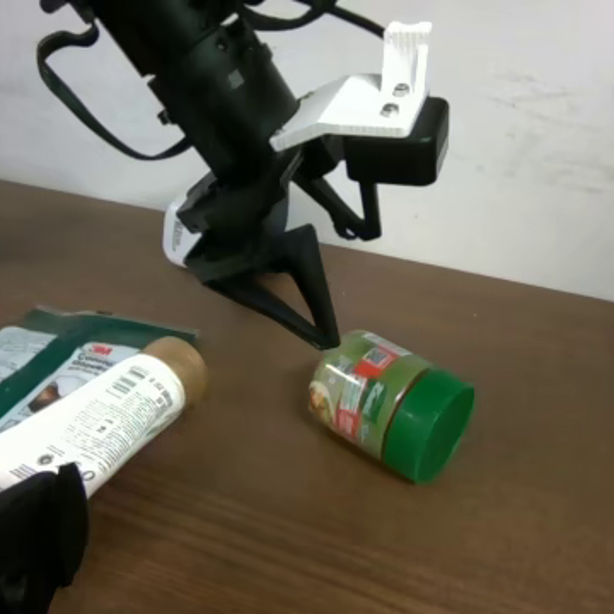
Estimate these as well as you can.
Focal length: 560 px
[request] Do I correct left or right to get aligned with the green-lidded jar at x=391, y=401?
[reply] right
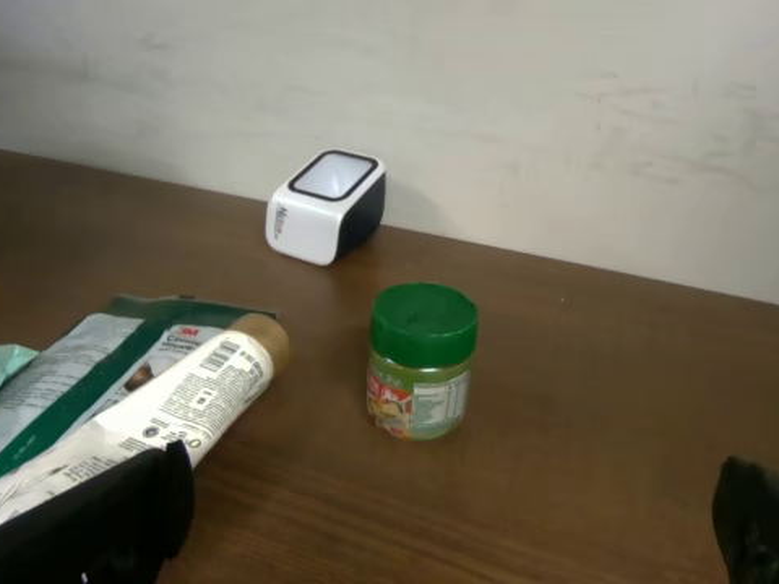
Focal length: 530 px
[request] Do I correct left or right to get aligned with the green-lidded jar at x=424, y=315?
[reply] left
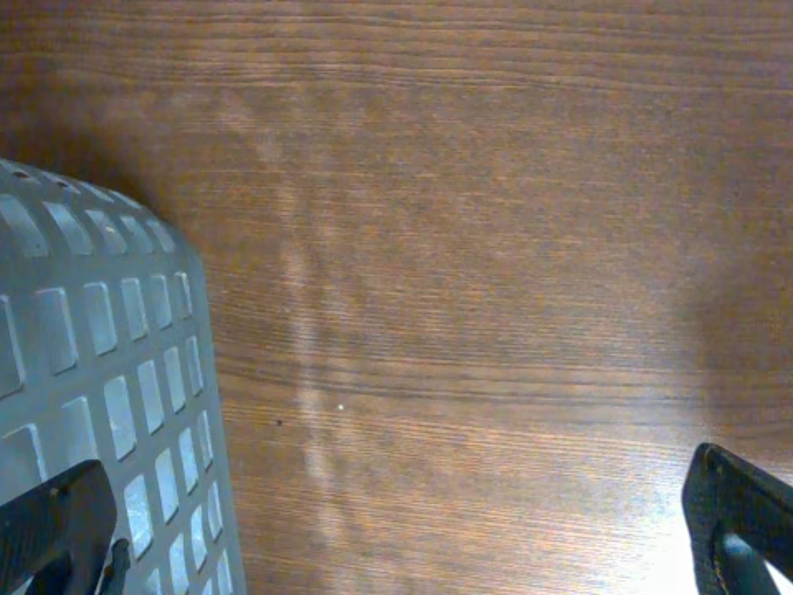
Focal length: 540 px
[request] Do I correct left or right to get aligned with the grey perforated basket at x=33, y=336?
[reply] left
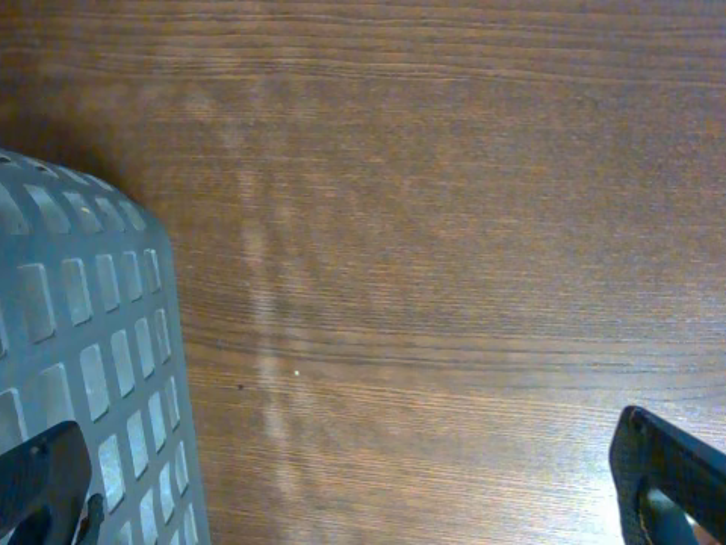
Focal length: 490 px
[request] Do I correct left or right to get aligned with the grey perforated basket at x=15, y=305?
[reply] left
